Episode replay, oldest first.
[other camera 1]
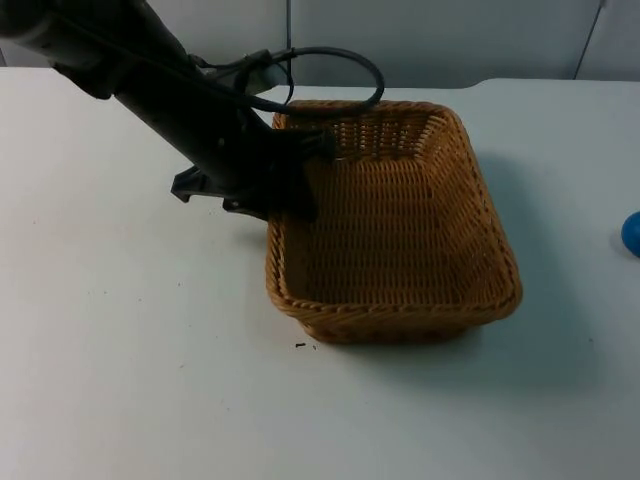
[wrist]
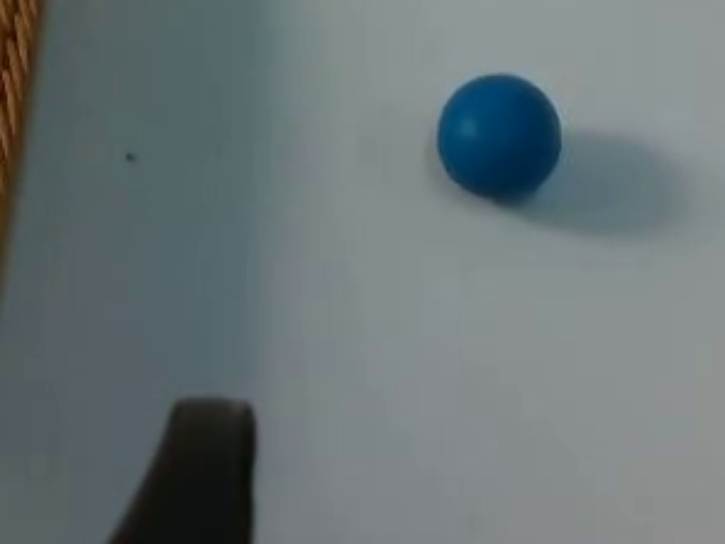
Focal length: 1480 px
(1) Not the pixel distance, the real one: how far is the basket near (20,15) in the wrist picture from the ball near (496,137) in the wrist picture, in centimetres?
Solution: 16.6 centimeters
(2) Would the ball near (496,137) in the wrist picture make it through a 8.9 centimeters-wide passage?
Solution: Yes
